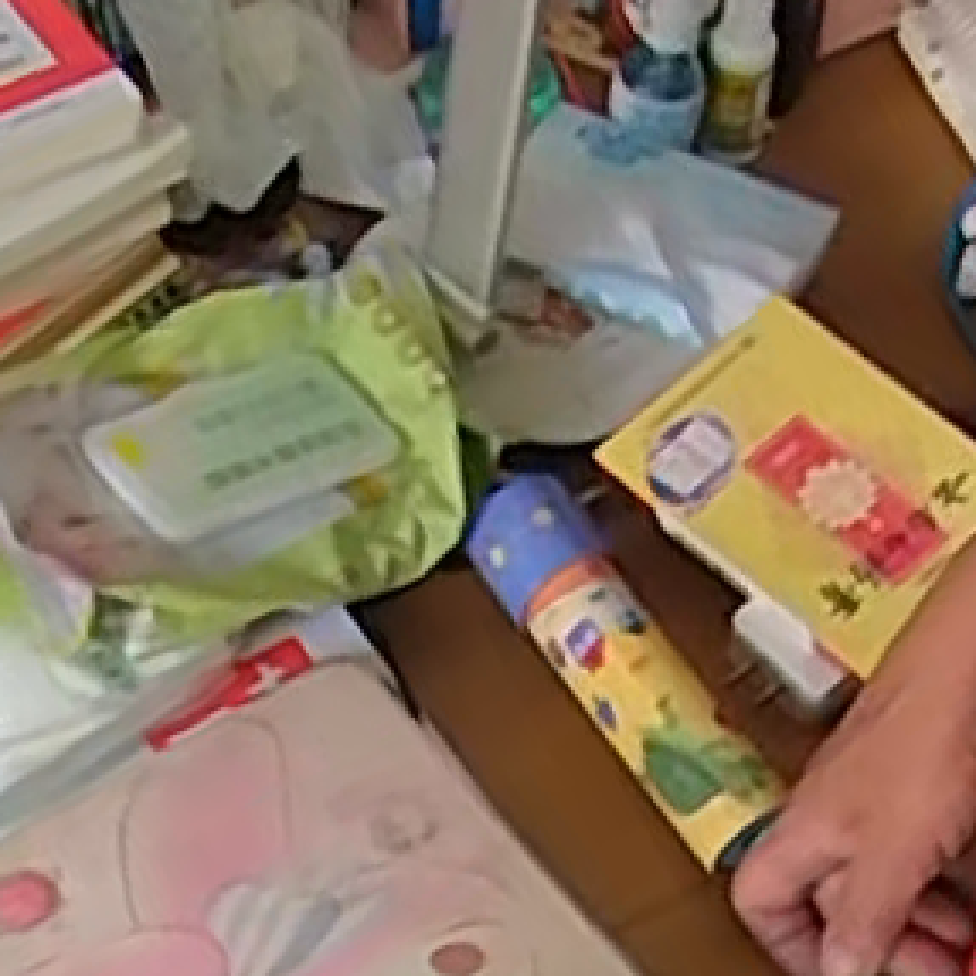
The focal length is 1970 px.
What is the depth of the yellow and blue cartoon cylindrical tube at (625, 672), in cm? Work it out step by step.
Endpoints: (492, 489), (750, 843)
Real size ~ 15.2 cm
Apparent size = sqrt((750 - 492)**2 + (843 - 489)**2) = 438 px
Depth = focal length * real size / apparent size = 1970 * 15.2 / 438 = 68.4 cm
